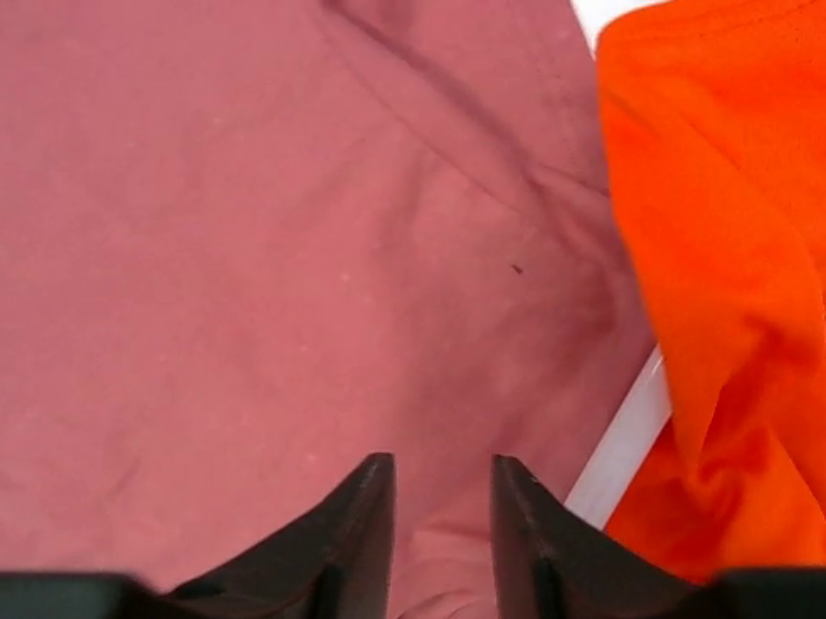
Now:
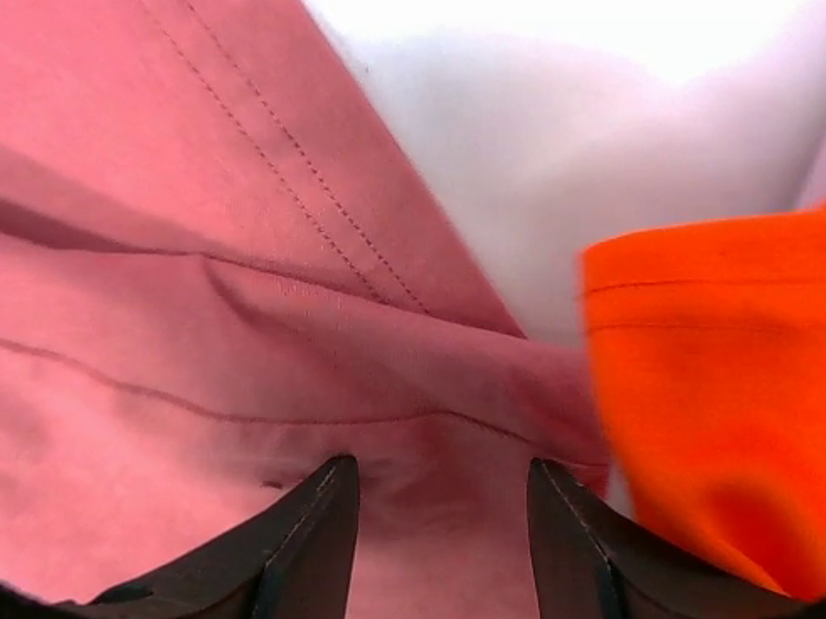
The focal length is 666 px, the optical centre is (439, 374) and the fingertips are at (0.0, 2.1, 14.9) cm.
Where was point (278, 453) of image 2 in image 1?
[519, 241]
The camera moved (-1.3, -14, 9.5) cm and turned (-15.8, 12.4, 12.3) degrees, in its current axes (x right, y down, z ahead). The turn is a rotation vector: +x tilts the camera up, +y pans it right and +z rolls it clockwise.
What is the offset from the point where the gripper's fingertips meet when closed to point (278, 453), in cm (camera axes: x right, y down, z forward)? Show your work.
Same point in image 1: (519, 241)
Lens distortion: small
With the camera's turn undone = (519, 241) rotated by (15.8, -12.4, -12.3) degrees = (320, 34)
Disparity in y = 34 - 453 = -419 px
Pixels from centre = 34 - 374 = -340 px
Depth = (focal length · move down - pixels from centre · move ahead) / disparity = (666 · (-14) - (-340) · 9.5) / (-419) = (-9324 - (-3230)) / (-419) = -6094 / (-419) = 14.5 cm
Right of the camera = (x - centre x) · depth / focal length = (278 - 439) · 14.5 / 666 = -3.5 cm
Down from the camera = (y - centre y) · depth / focal length = (453 - 374) · 14.5 / 666 = 1.7 cm
Offset = (right, down, depth) - fingertips = (-3.5, 1.7, 14.5) - (0.0, 2.1, 14.9) = (-3.5, -0.4, -0.4) cm
Would closing now pinch that exact spot? maybe
